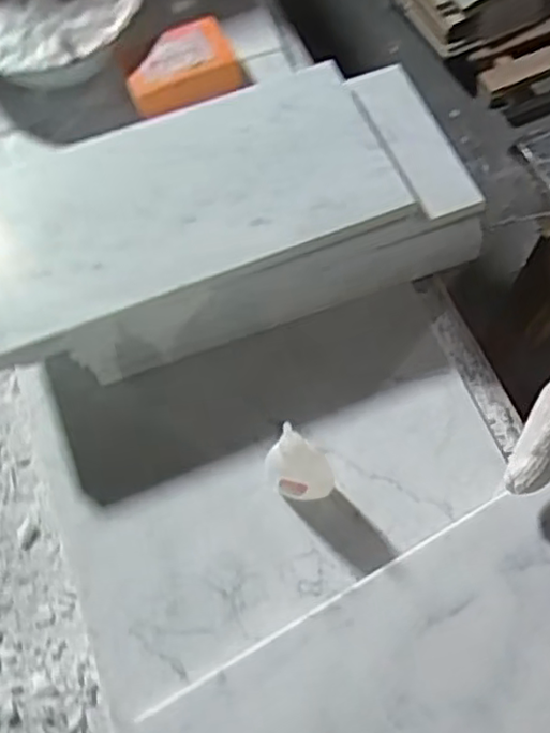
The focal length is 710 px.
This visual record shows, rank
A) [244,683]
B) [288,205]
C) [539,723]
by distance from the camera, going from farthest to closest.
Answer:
1. [288,205]
2. [244,683]
3. [539,723]

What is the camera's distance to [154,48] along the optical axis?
688mm

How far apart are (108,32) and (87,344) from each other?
1.070 ft

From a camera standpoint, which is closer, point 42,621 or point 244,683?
point 244,683

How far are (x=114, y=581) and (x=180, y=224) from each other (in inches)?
9.65

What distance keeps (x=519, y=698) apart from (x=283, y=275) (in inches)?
12.37

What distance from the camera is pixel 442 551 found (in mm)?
427

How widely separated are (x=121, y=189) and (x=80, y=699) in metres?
0.344

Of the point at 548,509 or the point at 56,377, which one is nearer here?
the point at 548,509

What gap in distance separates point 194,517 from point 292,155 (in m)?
0.264

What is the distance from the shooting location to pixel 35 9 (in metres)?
0.700

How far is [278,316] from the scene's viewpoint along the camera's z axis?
546 mm

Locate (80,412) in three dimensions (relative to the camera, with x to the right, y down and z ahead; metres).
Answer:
(-0.143, 0.037, 0.554)

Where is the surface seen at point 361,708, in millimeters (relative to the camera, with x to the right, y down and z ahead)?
(50, 200, 390)

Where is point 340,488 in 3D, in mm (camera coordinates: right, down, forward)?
(46, 85, 486)

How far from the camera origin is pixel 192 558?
0.477 meters

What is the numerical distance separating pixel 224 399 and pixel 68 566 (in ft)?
0.539

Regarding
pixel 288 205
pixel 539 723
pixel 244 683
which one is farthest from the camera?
pixel 288 205

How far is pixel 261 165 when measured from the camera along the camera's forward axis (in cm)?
53.4

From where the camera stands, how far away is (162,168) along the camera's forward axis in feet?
1.780

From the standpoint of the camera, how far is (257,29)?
0.709 m

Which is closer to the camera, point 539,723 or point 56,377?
point 539,723

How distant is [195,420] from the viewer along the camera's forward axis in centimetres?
55.7
